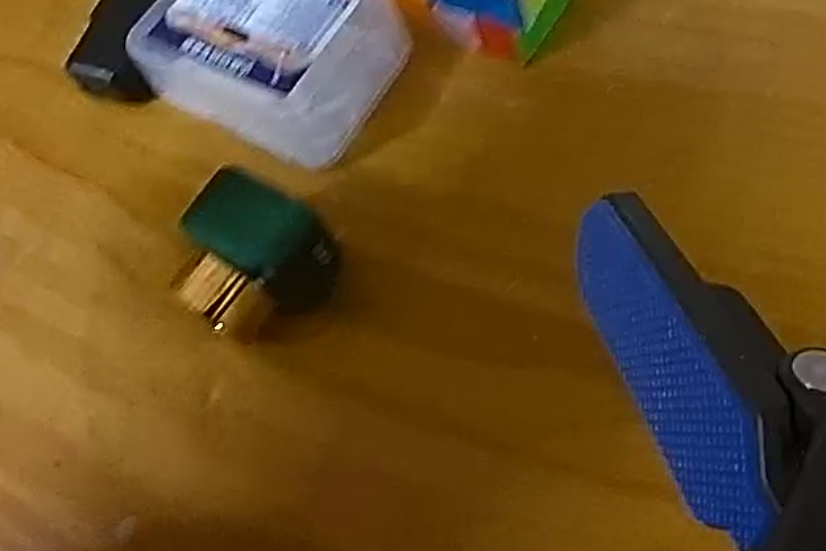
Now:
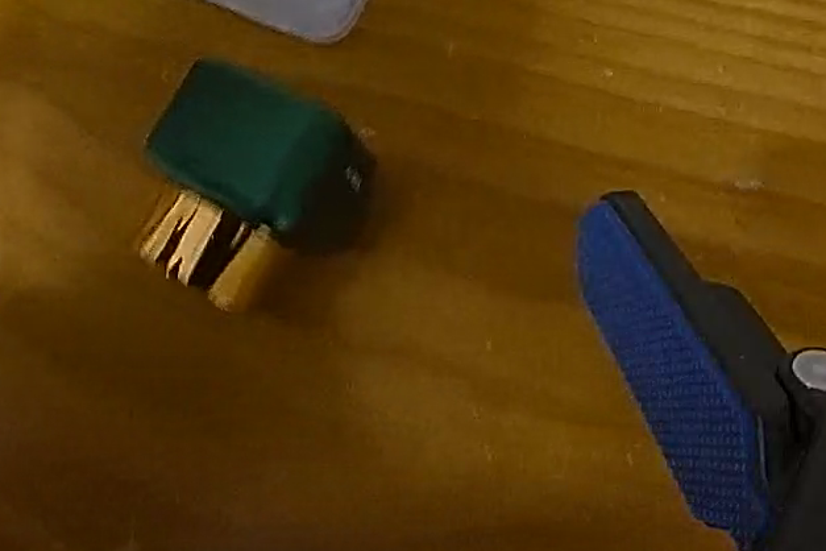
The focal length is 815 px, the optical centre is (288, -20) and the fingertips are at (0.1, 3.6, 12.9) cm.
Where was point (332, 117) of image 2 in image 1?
[313, 212]
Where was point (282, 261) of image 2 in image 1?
[269, 309]
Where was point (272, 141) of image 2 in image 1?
[266, 220]
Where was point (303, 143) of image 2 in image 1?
[288, 223]
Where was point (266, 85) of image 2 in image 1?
[268, 186]
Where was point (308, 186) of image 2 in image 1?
[288, 251]
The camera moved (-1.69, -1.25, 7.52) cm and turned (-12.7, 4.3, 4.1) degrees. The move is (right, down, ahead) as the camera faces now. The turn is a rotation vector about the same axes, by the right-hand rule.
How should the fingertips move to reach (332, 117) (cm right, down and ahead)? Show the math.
In image 1: (313, 212)
Lens distortion: small
Without the rotation = (313, 212) rotated by (12.7, -4.3, -4.1) degrees = (261, 25)
Disparity in y = 25 - 117 = -92 px
Pixels from centre = 25 - (-20) = 45 px
Depth = (focal length * move down - pixels from centre * move ahead) / disparity = (815 * (-1.25) - 45 * 7.52) / (-92) = (-1018.75 - 338.4) / (-92) = -1357.15 / (-92) = 14.8 cm
Right of the camera = (x - centre x) * depth / focal length = (332 - 288) * 14.8 / 815 = 0.8 cm
Down from the camera = (y - centre y) * depth / focal length = (117 - (-20)) * 14.8 / 815 = 2.5 cm
Offset = (right, down, depth) - fingertips = (0.8, 2.5, 14.8) - (0.1, 3.6, 12.9) = (0.7, -1.1, 1.9) cm
Would the fingertips close on that exact spot? no
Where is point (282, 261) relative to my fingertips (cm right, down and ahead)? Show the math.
In image 1: (269, 309)
Lens distortion: too large to triangulate
Depth by eye ~ 17.6 cm
Right of the camera ~ -0.1 cm
Down from the camera ~ 6.3 cm
Offset = (right, down, depth) - fingertips = (-0.1, 6.3, 17.6) - (0.1, 3.6, 12.9) = (-0.2, 2.7, 4.7) cm
Would the fingertips close on that exact spot? no
